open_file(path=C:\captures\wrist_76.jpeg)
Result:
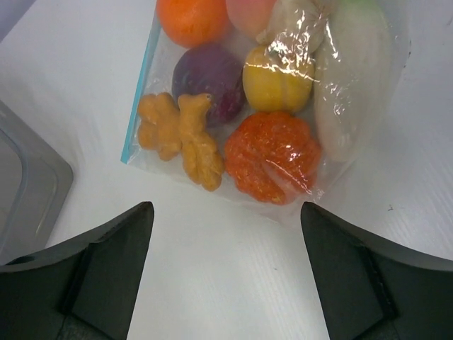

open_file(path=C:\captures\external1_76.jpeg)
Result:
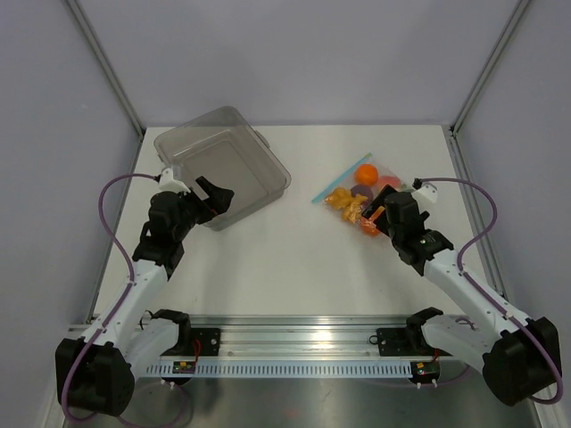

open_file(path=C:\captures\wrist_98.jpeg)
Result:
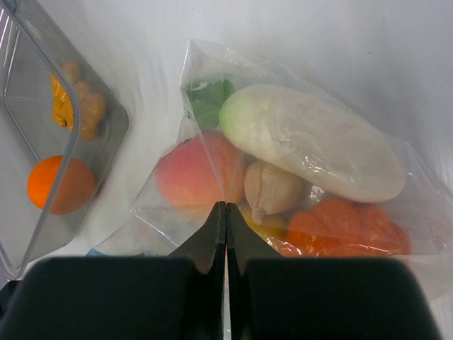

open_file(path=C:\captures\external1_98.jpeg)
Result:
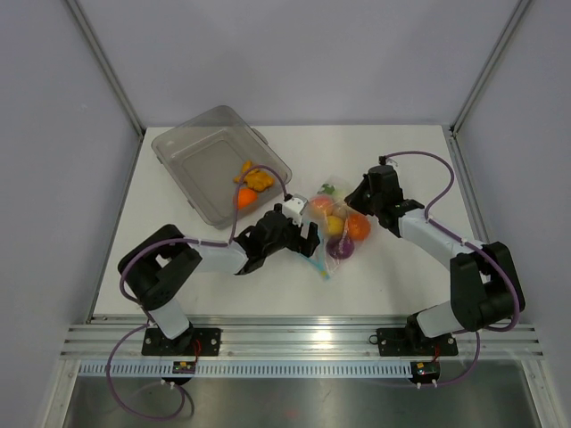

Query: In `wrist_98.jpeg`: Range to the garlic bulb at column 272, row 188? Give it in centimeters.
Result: 19.1 cm
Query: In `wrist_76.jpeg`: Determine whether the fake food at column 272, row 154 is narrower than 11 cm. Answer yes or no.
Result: yes
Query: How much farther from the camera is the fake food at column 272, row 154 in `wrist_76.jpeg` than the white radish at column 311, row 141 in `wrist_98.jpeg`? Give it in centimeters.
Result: 3.1 cm
